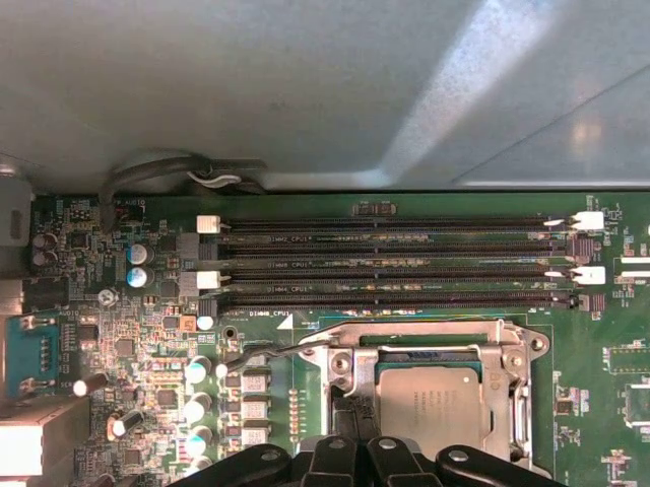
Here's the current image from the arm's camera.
**Depth estimate for the cpu cover at (421, 336), please. No need to be exact. Tell me briefly.**
6 in.

**What's the depth to the point at (530, 381)? No need to be exact. Tell me briefly.**
6 in from the camera.

**Is the point at (306, 290) nearer than 10 in to the camera or not? (yes/no)**
yes

**I need the actual distance from the cpu cover at (421, 336) to the point at (530, 381), not the on-screen one. No need to be exact. Tell me briefly.**
I'd say 2 in.

**Estimate depth: the point at (414, 392). No need to be exact. Tell me briefly.**
About 6 in from the camera.

**how far away is the point at (507, 200) from the camera in this shot
No need to be exact. Tell me briefly.**
Approximately 6 in.

**How far away from the viewer does the point at (194, 128) sit? No need to be exact. Tell me briefly.**
Estimated at 4 in.

